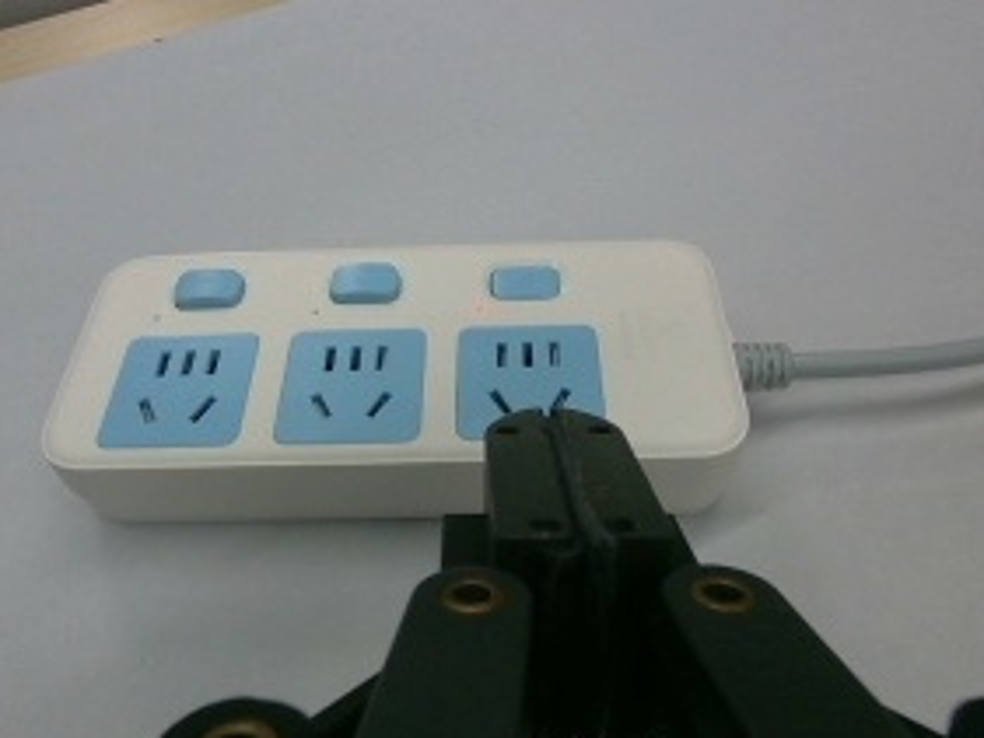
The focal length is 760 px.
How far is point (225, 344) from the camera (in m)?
0.19
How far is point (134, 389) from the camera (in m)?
0.18
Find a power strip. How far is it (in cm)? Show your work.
Pixel: (288, 389)
Edge pixels: (60, 386), (736, 376)
Apparent size = √((736 − 60)² + (386 − 376)²) = 676 px
Physical size ≈ 16.4 cm
Distance = focal length × physical size ÷ apparent size = 760 × 16.4 ÷ 676 = 18.4 cm
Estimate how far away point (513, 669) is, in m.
0.06
